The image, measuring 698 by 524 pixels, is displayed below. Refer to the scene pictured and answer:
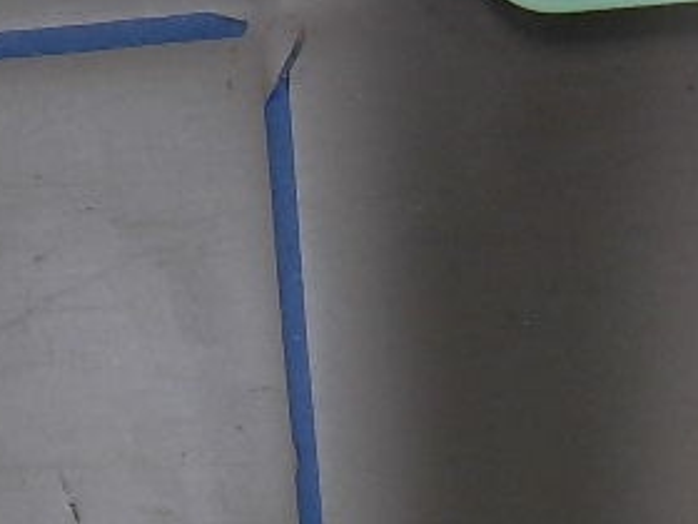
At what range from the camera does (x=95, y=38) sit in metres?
0.453

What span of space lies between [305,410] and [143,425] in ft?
0.227

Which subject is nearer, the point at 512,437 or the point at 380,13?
the point at 380,13

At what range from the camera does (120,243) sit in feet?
1.540

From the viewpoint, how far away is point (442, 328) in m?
0.477

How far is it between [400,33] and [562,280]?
0.380ft

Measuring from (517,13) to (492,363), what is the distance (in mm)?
137

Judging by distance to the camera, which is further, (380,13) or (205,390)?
(205,390)

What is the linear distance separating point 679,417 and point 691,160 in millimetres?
105

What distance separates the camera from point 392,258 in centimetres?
47.1

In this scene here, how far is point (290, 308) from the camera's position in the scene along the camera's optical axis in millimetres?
475

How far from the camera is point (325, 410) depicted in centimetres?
48.4

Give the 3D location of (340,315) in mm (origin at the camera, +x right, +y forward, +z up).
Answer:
(-4, 476, -22)

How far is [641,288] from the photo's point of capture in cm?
47.2

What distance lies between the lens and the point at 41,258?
1.544 feet

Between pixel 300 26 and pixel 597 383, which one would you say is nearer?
pixel 300 26

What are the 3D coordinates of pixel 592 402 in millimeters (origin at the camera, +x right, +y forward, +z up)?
(100, 483, -58)

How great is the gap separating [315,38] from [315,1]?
0.53 inches

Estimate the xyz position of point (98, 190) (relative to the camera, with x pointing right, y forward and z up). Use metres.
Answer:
(-0.099, 0.465, 0.028)

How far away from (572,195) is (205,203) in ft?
0.472

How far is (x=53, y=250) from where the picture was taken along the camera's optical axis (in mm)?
470
